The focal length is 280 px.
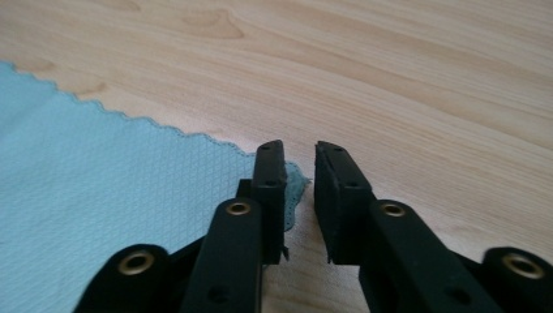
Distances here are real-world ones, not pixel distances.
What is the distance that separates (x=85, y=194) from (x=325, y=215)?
9.5 centimetres

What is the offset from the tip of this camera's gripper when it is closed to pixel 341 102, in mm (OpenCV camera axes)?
(23, -33, 26)

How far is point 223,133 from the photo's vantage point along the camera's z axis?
5.05 inches

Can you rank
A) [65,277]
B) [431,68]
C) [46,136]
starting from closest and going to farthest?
[65,277]
[46,136]
[431,68]

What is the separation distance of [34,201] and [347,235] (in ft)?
0.39

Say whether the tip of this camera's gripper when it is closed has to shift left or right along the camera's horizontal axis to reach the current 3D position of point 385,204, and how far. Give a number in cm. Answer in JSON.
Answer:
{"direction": "right", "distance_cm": 1.9}

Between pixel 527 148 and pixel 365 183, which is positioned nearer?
pixel 365 183

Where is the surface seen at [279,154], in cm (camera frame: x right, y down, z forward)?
(0.1, -0.1, 9.1)

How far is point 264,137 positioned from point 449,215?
0.08 m

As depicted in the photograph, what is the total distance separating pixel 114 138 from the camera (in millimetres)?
125

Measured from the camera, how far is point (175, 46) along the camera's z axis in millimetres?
155

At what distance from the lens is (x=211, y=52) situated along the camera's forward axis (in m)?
0.15

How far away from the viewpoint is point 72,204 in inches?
4.36

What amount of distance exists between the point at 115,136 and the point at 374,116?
120 mm

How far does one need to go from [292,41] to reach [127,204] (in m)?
0.12

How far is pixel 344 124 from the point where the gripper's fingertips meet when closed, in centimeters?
3.7

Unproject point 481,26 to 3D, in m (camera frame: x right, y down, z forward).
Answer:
(0.124, -0.078, 0.170)

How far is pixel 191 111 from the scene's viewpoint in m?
0.13

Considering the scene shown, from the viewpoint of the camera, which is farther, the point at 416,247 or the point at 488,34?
the point at 488,34

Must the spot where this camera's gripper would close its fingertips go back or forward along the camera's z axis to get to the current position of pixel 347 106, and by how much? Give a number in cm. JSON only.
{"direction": "forward", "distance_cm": 2.5}

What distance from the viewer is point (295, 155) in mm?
123

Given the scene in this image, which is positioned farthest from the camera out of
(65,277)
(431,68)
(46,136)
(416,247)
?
(431,68)

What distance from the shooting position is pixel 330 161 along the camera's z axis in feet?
0.28

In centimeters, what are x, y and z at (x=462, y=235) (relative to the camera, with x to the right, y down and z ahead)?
(7.2, 3.1, 10.9)

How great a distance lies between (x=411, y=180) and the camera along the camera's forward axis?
119 mm

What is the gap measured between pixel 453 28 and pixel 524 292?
0.17m
